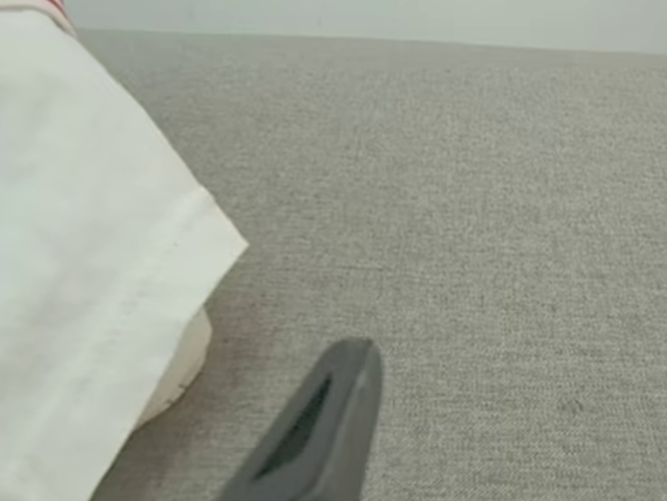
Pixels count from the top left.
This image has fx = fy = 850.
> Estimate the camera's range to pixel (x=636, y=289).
238 mm.
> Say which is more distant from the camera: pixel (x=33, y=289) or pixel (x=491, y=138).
Pixel (x=491, y=138).
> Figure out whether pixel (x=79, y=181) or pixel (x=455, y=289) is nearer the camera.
Pixel (x=79, y=181).
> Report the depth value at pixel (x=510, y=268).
249 mm.
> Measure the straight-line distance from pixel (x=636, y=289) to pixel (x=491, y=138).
103 mm.
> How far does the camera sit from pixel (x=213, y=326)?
236 mm.
